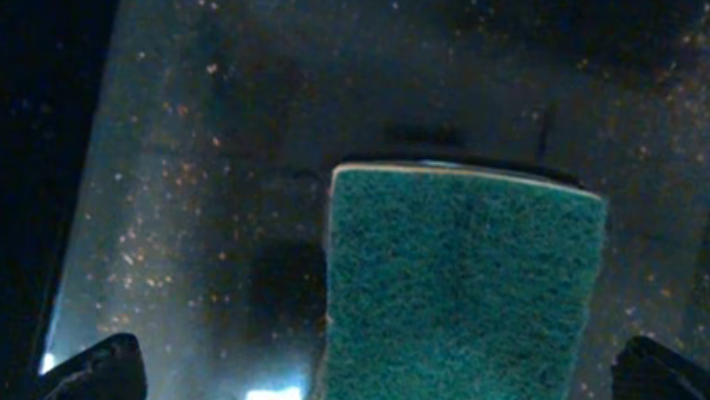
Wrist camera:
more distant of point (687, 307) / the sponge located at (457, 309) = point (687, 307)
